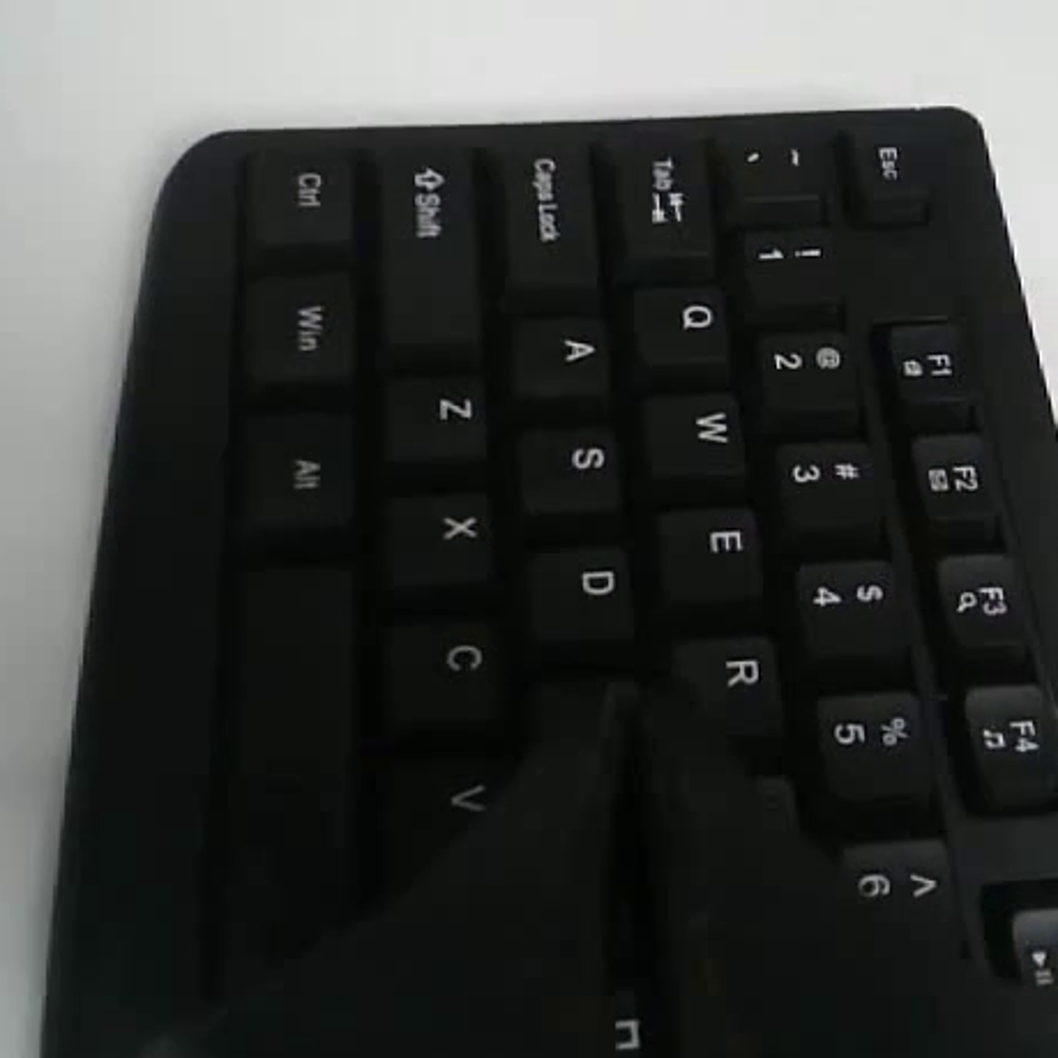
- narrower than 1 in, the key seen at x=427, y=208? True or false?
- True
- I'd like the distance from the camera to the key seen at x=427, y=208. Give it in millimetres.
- 179 mm
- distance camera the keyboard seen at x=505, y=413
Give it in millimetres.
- 169 mm
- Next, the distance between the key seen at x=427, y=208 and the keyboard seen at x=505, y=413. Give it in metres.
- 0.037 m
